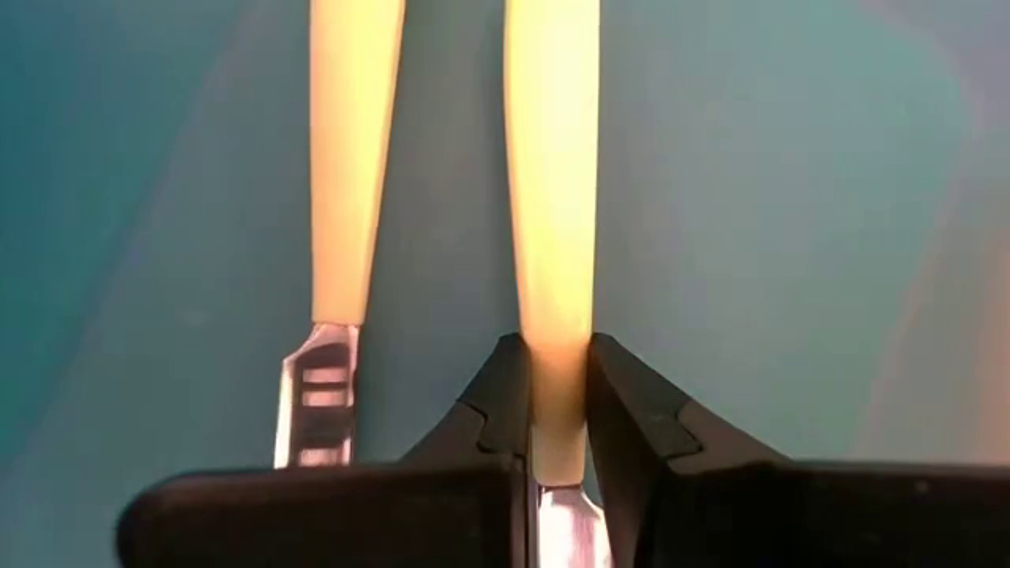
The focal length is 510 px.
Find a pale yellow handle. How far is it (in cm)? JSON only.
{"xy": [553, 26], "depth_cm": 9.0}
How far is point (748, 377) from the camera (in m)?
0.122
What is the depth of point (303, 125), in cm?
11.0
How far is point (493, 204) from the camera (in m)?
0.115
